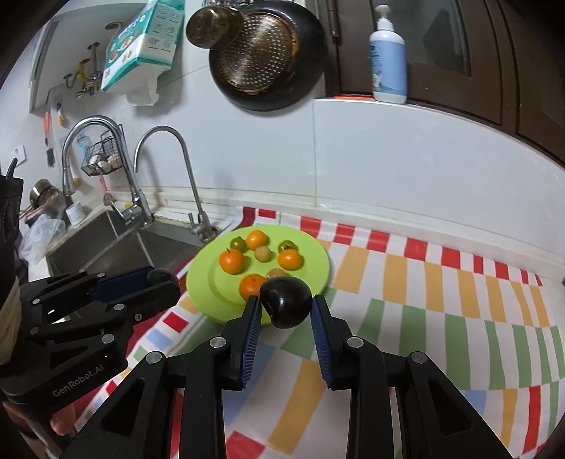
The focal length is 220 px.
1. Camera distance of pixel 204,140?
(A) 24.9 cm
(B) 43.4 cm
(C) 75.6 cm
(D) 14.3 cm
B
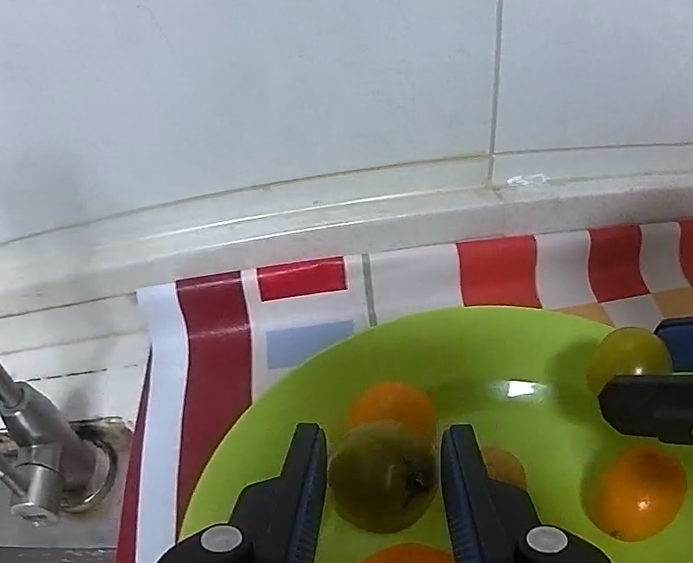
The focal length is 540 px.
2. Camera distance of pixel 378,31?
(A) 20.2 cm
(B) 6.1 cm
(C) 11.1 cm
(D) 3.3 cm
A
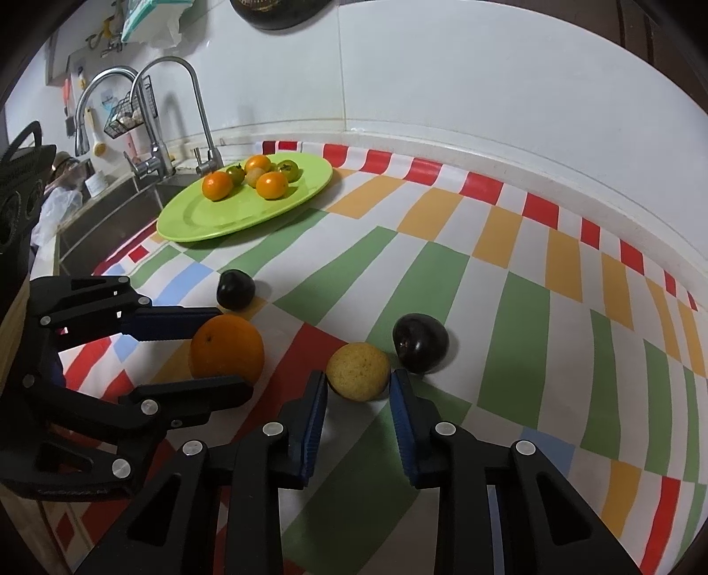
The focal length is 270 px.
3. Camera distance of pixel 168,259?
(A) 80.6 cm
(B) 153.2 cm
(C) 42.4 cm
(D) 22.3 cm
D
